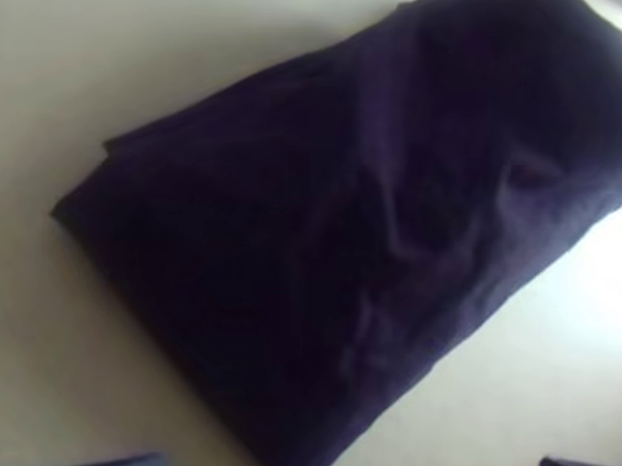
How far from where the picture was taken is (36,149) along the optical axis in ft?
0.79

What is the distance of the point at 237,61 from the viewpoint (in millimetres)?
299

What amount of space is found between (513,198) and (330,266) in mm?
94

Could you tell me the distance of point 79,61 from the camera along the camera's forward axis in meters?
0.26

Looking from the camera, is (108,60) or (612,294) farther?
(612,294)

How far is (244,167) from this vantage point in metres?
0.23

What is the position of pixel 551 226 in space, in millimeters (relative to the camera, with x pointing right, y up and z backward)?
(114, 5, -279)

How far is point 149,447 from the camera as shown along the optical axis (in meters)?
0.23

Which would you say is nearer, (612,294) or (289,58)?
(289,58)

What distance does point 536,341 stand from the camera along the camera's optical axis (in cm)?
34.6

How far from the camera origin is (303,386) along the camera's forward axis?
9.12 inches

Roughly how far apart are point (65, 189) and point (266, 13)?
5.68 inches

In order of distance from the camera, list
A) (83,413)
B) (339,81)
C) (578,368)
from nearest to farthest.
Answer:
(83,413) < (339,81) < (578,368)

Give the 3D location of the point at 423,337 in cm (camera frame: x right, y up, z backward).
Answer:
(4.6, -4.3, -24.9)

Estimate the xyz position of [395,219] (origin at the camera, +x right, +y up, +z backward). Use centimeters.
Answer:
(3.2, 0.5, -23.8)

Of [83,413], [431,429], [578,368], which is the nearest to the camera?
[83,413]

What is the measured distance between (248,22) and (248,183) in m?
0.12

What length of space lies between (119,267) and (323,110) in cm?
10.0

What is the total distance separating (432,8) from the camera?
293 millimetres

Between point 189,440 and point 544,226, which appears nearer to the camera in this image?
point 189,440

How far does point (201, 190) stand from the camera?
0.23 m

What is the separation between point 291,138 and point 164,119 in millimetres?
59

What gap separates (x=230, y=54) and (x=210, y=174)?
0.321 feet
